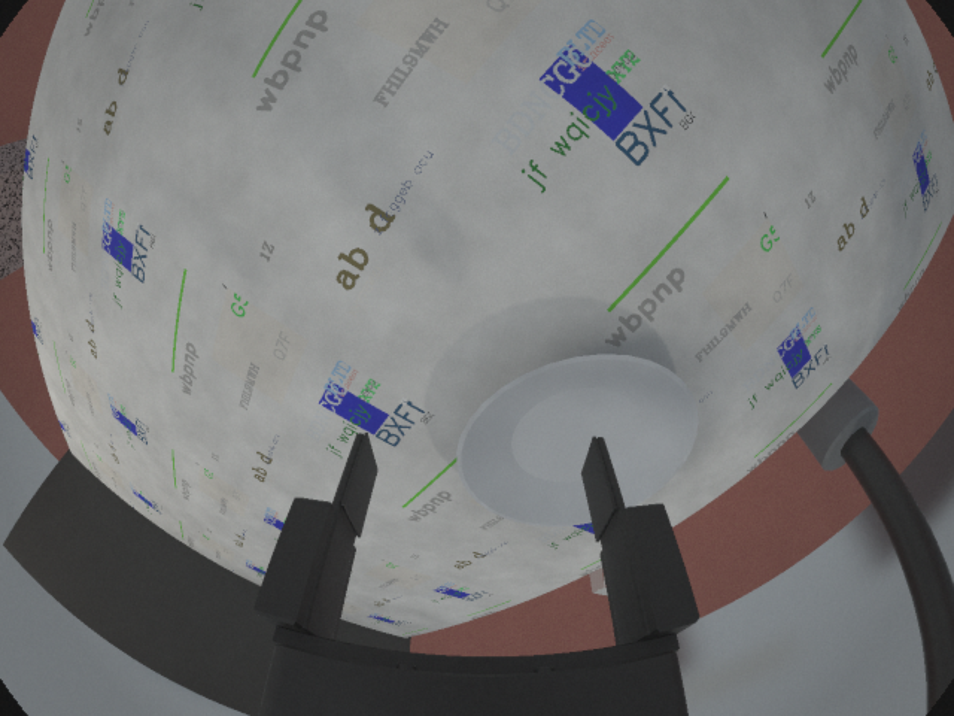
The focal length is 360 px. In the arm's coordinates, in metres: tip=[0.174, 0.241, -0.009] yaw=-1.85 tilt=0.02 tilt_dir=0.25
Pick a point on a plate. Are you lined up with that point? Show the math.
Plate: at (555, 431)
Going straight down, the gripper lands at: (482, 366)
Error right in the image ≈ 0.046 m
Error up in the image ≈ -0.045 m
Image right, in the arm's axes = (cos(yaw), sin(yaw)) = (cos(-1.85), sin(-1.85)) = (-0.276, -0.961)
Image up, in the arm's axes = (-sin(yaw), cos(yaw)) = (0.961, -0.276)
Move = error right · image right + error up · image up = 0.046 · (-0.276, -0.961) + (-0.045) · (0.961, -0.276) = (-0.056, -0.032) m
Goal = tip + move = (0.174, 0.241) + (-0.056, -0.032) = (0.118, 0.209) m
Distance to move = √((-0.056)² + (-0.032)²) = 0.064 m
Lined up (within 0.02 m)? 0.064 ≥ 0.02, so no
